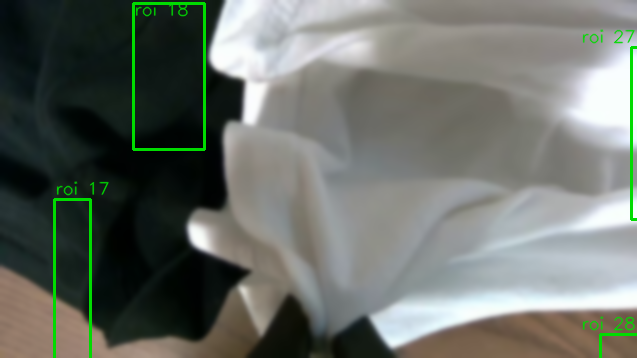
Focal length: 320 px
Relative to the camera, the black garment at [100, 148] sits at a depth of 4.3 in.
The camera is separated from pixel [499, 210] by 4.9 in.
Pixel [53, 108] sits 4.2 in from the camera.
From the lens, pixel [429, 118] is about 4.8 in away.
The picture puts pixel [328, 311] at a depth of 3.0 in.
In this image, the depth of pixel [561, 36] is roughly 4.3 in.
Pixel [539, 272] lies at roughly 5.3 in from the camera.
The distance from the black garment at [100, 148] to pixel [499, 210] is 5.8 in.
